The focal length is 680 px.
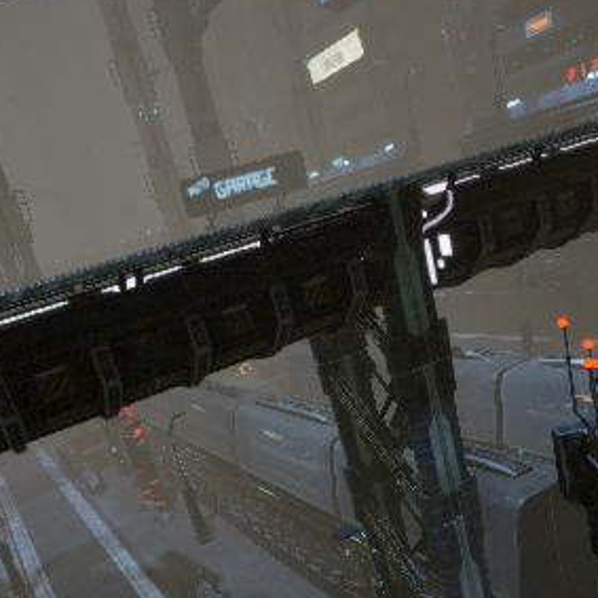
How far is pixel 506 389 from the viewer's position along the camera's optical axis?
948 inches

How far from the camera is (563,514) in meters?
15.5

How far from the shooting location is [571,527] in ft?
51.2

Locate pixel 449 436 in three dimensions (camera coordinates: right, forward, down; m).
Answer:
(2.68, 11.99, 2.53)

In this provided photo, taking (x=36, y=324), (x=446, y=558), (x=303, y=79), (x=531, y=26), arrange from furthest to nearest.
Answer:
(x=303, y=79) → (x=531, y=26) → (x=446, y=558) → (x=36, y=324)

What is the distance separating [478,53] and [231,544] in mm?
46781

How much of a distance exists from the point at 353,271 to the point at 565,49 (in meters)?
47.0

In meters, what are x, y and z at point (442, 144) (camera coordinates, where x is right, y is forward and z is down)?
(14.58, 75.19, -14.75)

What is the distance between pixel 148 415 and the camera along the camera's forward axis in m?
42.5

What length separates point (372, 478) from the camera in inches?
563

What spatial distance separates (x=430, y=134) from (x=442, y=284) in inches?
2545

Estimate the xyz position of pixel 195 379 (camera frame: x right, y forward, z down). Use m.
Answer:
(-1.50, 9.69, 1.21)

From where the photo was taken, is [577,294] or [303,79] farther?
[303,79]

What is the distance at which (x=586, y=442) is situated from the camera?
6.73 meters

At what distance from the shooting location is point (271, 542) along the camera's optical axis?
24357 millimetres

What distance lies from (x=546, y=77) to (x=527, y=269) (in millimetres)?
18685

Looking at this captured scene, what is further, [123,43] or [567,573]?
[123,43]

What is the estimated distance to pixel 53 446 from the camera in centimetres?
5056

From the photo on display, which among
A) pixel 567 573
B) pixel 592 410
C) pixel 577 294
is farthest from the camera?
pixel 577 294

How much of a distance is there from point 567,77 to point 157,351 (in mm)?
52639

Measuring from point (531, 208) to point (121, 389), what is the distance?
303 inches

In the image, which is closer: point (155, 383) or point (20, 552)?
point (155, 383)

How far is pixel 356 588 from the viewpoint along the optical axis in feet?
65.5
